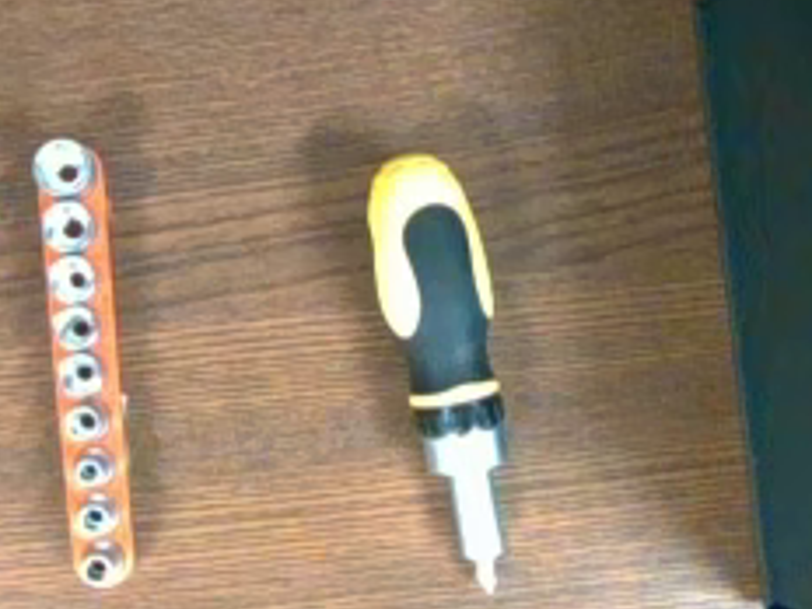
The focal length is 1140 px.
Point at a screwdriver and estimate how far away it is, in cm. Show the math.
Pixel: (432, 267)
Endpoints: (402, 160), (501, 554)
Apparent span = √((501 - 402)² + (554 - 160)²) = 406 px
True span ≈ 11.1 cm
Distance from the camera = focal length × true span / apparent span = 1140 × 11.1 / 406 = 31.2 cm
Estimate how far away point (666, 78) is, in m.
0.336
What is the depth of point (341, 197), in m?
0.328
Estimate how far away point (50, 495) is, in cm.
31.6
